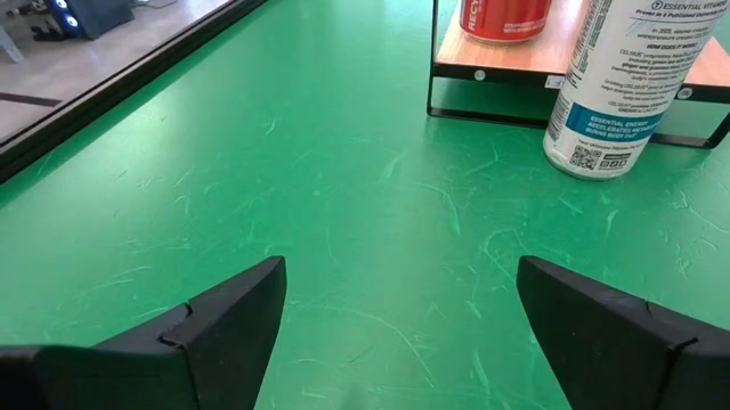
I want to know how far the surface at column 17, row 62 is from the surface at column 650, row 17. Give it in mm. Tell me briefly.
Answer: It's about 3188 mm.
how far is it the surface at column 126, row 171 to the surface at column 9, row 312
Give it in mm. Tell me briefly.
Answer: It's about 113 mm.
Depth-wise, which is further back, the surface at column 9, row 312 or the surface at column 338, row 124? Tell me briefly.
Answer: The surface at column 338, row 124 sits farther back.
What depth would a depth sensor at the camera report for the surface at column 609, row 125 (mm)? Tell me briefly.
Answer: That's 219 mm.
